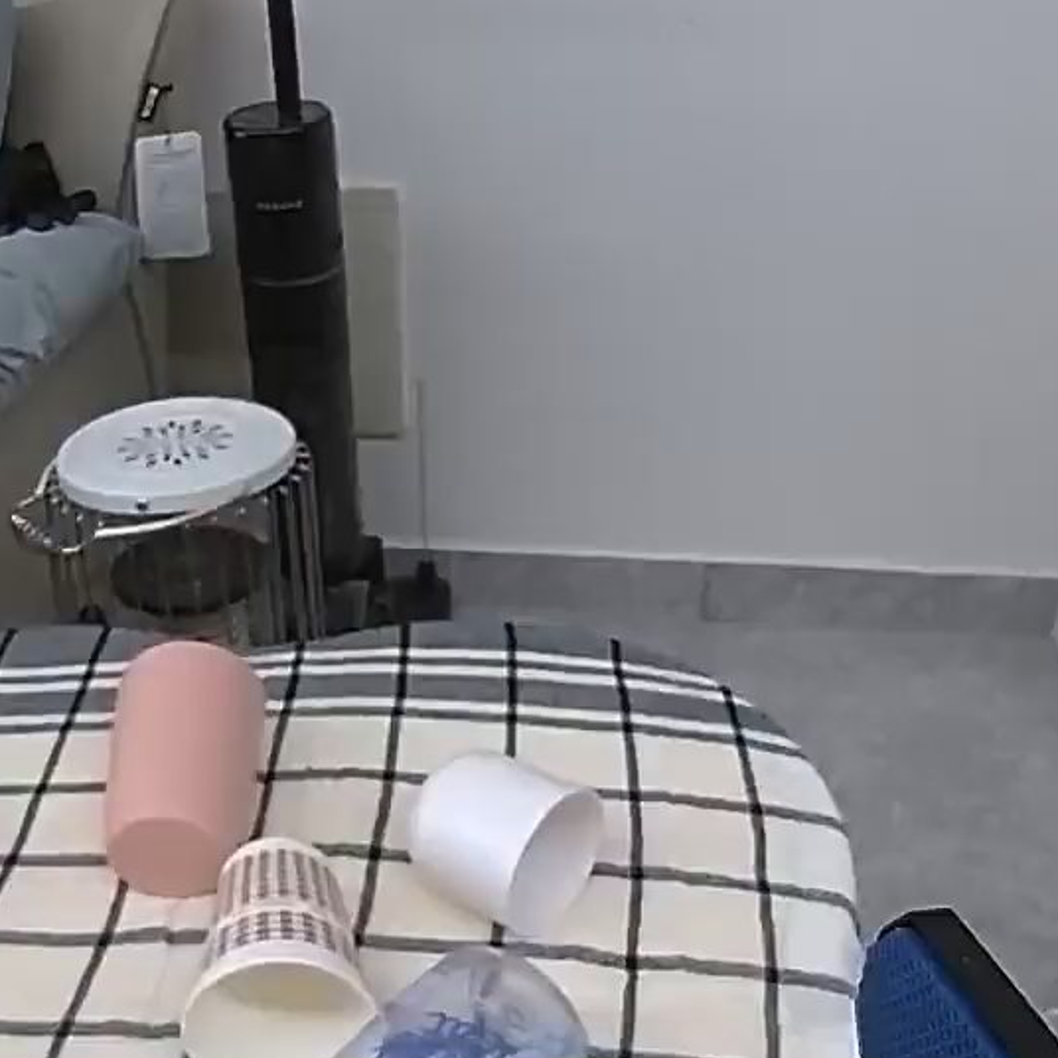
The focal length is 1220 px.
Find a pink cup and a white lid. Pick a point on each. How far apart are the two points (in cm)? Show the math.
Pink cup: pixel (184, 705), depth: about 55.1 cm
White lid: pixel (172, 456), depth: about 86.7 cm
Gap in the image plane: about 15.6 cm
Depth gap = 86.7 - 55.1 = 31.6 cm
Distance = sqrt(gap in the image plane^2 + depth gap^2) = sqrt(15.6^2 + 31.6^2) = 35.2 cm
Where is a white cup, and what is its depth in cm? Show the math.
Location: (502, 839)
Edges: (472, 913), (530, 768)
Size in pixels = sqrt((530 - 472)^2 + (913 - 768)^2) = 156 px
Actual size: about 6.5 cm
Depth = focal length * actual size / size in pixels = 1220 * 6.5 / 156 = 50.8 cm
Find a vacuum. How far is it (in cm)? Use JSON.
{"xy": [283, 170], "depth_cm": 112.5}
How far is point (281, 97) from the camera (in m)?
1.174
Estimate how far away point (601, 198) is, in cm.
135.1
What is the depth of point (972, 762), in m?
1.295
